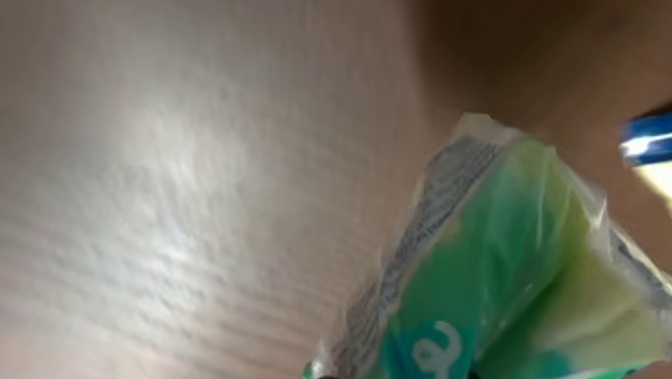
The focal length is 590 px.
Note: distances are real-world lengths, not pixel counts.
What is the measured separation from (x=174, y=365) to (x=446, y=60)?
0.434 feet

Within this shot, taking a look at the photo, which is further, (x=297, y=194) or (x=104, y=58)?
(x=297, y=194)

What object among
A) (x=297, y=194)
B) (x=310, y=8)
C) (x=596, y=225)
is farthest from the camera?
(x=297, y=194)

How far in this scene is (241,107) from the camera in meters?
0.155

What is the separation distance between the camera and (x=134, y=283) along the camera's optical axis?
0.182 meters

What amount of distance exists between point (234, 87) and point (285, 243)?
4.9 cm

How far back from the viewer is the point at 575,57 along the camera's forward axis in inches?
5.91

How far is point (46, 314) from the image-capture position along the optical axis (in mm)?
186

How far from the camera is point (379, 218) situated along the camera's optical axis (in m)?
0.173

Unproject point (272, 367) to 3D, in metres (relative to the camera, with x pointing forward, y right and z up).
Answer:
(0.201, -0.021, -0.060)

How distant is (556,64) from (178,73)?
0.318 feet

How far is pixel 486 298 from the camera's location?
8.0 cm

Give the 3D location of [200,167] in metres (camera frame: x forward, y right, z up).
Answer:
(0.163, -0.036, 0.006)

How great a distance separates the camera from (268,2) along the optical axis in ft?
0.466

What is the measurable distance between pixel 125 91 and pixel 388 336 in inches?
4.09

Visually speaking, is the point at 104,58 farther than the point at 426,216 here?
Yes

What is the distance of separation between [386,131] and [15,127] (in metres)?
0.095

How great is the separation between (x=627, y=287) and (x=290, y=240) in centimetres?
10.5

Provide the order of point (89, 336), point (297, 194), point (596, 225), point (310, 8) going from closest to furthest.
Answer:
point (596, 225)
point (310, 8)
point (297, 194)
point (89, 336)

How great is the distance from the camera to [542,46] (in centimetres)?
14.9

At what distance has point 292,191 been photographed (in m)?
0.167

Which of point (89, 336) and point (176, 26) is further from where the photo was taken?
point (89, 336)

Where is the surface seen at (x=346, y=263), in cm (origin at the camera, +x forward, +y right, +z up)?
(18.1, 0.4, -2.3)
